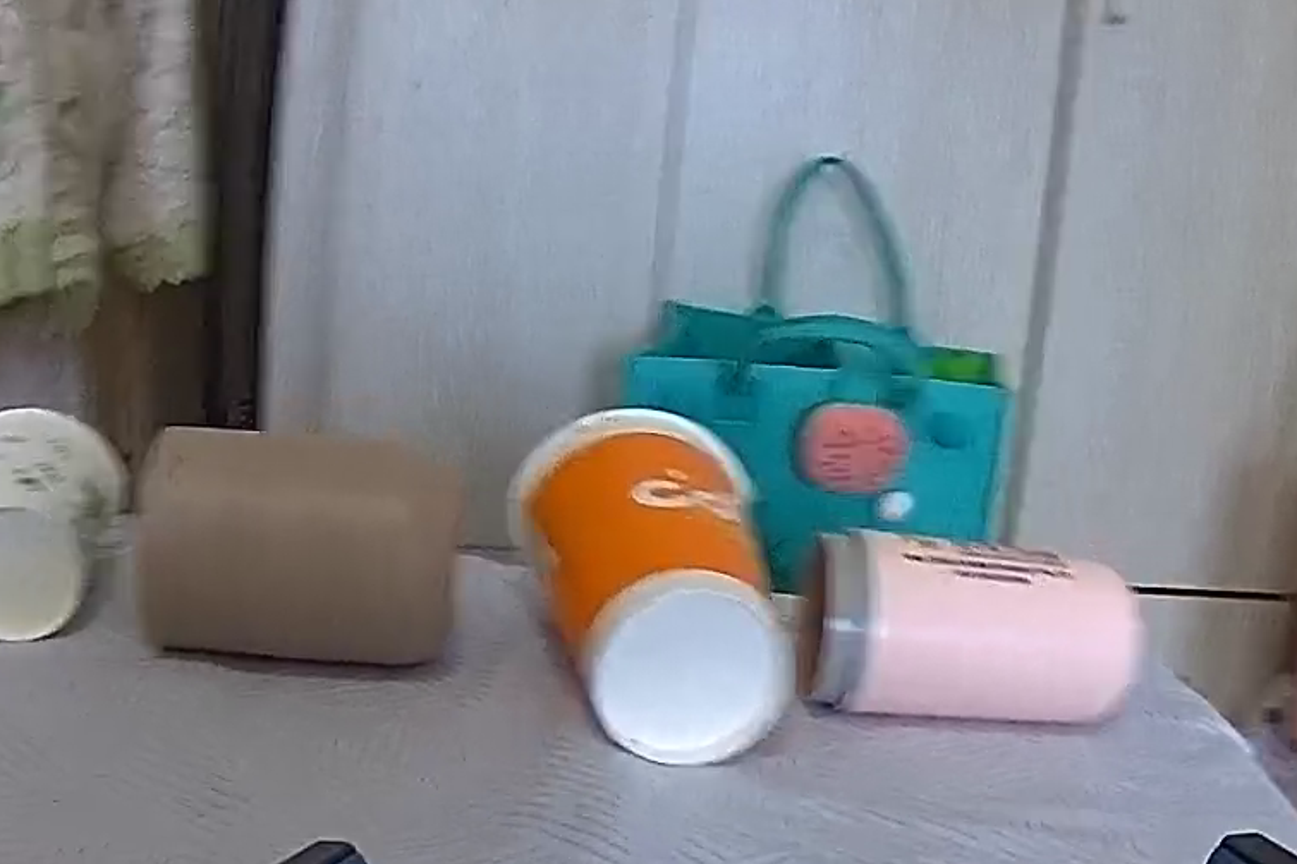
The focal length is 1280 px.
(1) The pink cup located at (906,624) stays put while the teal bag located at (849,423) is moved to it. Is that move closer to the camera or farther from the camera?
Solution: closer
(2) In the photo, is the teal bag located at (849,423) right or left of the orange cup located at (629,507)?
Solution: right
(3) Using the orange cup located at (629,507) as the baseline, is the teal bag located at (849,423) farther from the camera or closer to it?
Solution: farther
(4) in this photo, which way does the orange cup located at (629,507) have to slide to end up at the pink cup located at (906,624): right or left?
Solution: right
(5) Is the orange cup located at (629,507) too wide to be grasped by fingers that can open only to 40 mm? True or false?
Solution: true
